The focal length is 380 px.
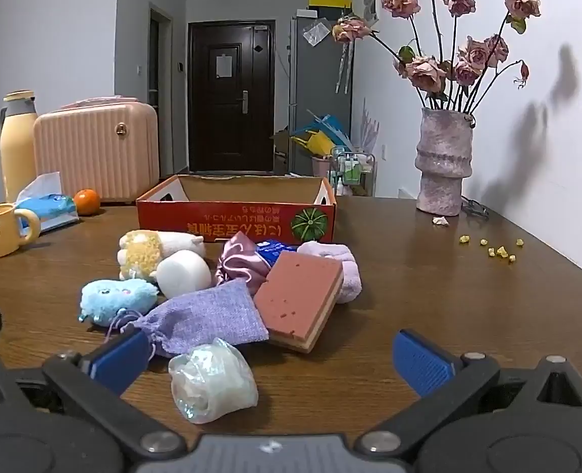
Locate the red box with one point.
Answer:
[236,217]

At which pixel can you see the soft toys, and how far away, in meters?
(141, 256), 0.436 meters

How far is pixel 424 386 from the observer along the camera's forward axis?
10.8 cm

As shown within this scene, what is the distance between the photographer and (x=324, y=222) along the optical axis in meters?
0.599

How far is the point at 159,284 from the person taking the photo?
0.426 m

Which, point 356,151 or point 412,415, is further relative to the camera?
point 356,151

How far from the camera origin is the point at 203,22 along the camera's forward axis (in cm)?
441.2

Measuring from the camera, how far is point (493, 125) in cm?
90.3

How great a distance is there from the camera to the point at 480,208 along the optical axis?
2.735 ft

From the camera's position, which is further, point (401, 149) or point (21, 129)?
point (401, 149)

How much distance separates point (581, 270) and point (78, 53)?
3444mm

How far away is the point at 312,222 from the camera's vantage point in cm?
60.0

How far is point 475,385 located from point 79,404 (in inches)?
3.34

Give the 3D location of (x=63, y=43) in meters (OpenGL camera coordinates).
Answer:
(-1.920, 1.679, -2.479)

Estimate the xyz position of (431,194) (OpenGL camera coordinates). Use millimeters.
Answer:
(323, 97, -822)

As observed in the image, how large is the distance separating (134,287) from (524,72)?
801 mm

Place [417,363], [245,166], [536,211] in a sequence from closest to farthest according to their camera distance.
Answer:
[417,363]
[536,211]
[245,166]

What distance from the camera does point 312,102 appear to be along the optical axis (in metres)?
3.215

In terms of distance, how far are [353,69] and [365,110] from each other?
2.197ft
